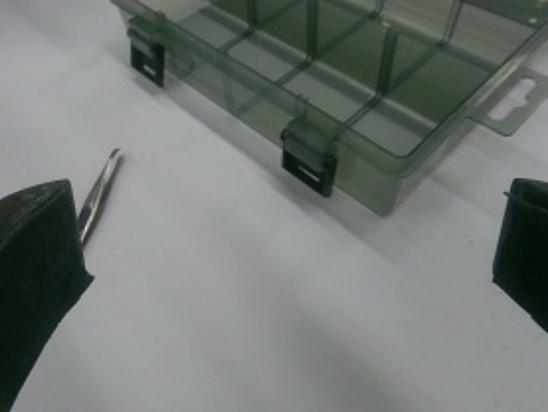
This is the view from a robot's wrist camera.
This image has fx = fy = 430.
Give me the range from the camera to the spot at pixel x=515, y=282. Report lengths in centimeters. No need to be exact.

It's roughly 9 centimeters from the lens.

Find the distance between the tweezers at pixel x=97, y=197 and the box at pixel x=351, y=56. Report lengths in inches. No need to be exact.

Just about 6 inches.

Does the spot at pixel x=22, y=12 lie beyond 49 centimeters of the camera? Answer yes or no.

No.

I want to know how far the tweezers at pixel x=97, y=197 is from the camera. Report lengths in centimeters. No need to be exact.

It's roughly 20 centimeters from the lens.

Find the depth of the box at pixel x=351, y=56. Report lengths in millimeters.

Maybe 228 millimeters.

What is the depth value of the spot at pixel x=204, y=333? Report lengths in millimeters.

About 163 millimeters from the camera.

